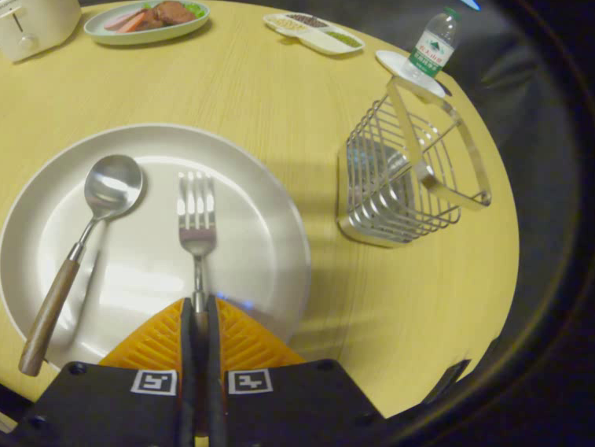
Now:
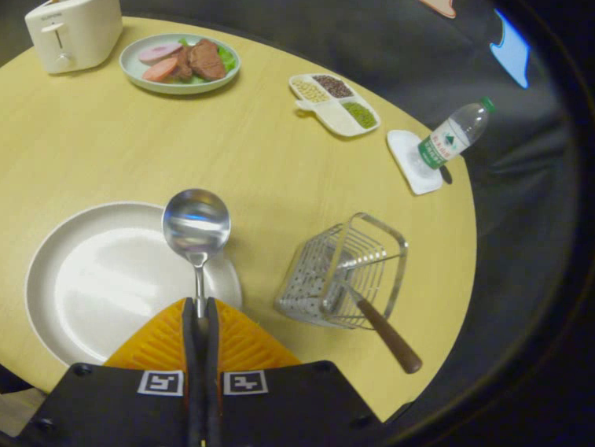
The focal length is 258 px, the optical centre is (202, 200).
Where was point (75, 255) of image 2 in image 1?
[62, 212]
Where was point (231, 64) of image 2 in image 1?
[200, 12]
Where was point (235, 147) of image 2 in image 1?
[229, 73]
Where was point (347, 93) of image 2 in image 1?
[323, 24]
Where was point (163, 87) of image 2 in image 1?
[135, 37]
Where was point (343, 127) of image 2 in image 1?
[332, 46]
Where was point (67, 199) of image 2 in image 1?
[47, 157]
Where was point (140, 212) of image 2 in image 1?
[137, 138]
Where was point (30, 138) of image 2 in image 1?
[2, 116]
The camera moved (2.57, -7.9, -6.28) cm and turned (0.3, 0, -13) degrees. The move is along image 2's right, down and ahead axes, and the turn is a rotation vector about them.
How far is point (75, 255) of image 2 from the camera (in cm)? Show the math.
Same point in image 1: (62, 212)
Lens distortion: too large to triangulate
Estimated depth ≈ 24.2 cm
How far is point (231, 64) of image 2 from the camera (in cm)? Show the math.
Same point in image 1: (200, 12)
Lens distortion: too large to triangulate
Estimated depth ≈ 38.0 cm
